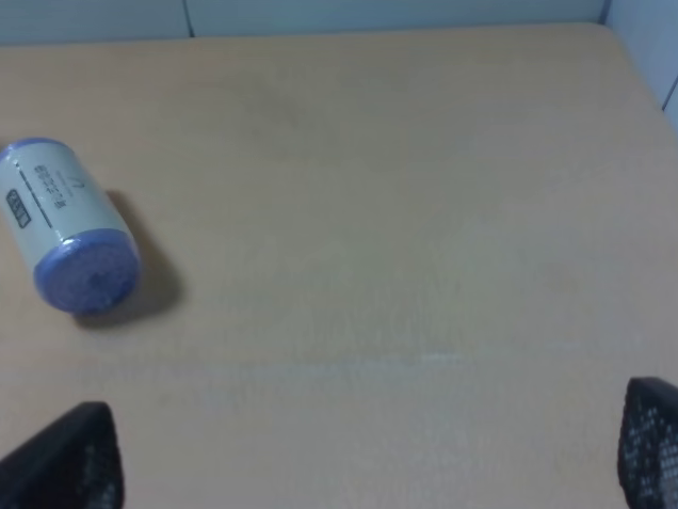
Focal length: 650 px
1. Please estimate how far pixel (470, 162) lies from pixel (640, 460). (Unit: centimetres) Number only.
43.9
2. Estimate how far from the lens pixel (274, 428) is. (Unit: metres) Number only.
0.390
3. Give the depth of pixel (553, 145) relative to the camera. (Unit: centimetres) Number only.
55.4
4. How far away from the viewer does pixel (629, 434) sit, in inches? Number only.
4.9
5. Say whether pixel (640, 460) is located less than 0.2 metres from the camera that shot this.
Yep.
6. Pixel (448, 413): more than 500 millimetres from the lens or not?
Nope.
